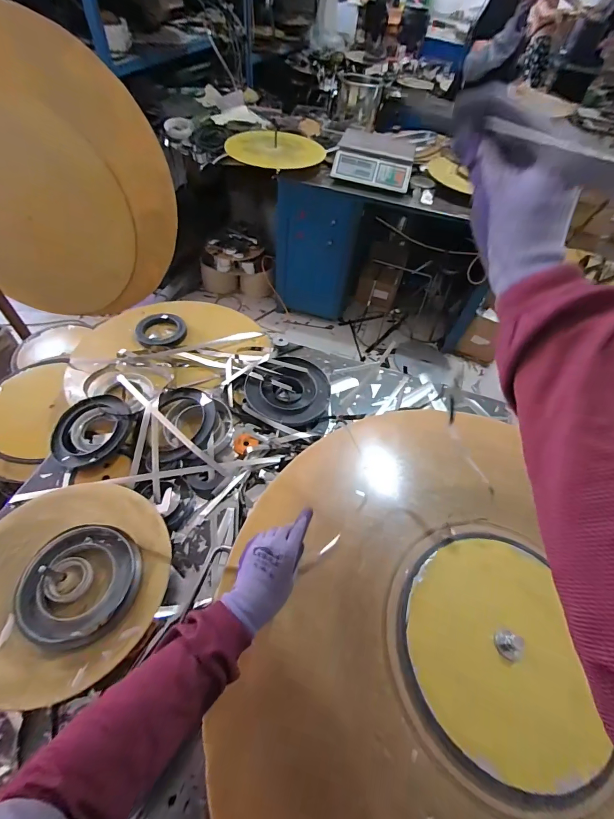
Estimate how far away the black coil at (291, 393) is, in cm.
79.2
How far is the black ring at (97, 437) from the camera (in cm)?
67.8
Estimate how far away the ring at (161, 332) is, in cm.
88.1
